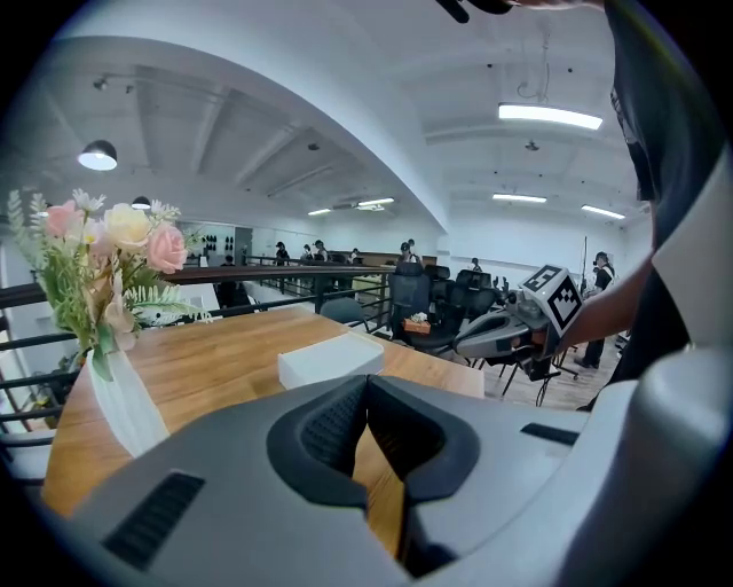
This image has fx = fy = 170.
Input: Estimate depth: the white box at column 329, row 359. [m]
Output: 0.42
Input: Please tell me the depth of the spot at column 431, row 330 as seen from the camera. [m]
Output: 1.81
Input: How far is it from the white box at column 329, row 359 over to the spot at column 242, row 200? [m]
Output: 7.34
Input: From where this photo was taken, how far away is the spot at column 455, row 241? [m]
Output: 5.20
